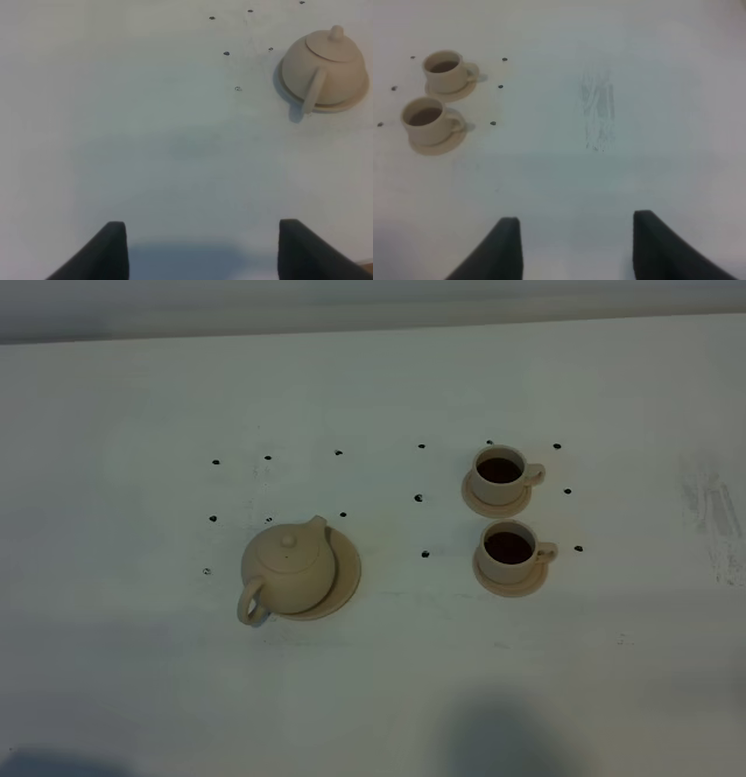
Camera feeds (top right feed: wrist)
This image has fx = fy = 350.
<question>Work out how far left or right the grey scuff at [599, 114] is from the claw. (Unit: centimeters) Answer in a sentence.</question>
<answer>Lining my fingers up with the grey scuff at [599, 114] takes a sideways move of 5.4 centimeters right.</answer>
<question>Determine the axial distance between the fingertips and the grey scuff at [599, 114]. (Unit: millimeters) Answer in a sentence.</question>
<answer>Measured along the approach axis, the fingertips are short of the grey scuff at [599, 114] by 364 millimeters.</answer>
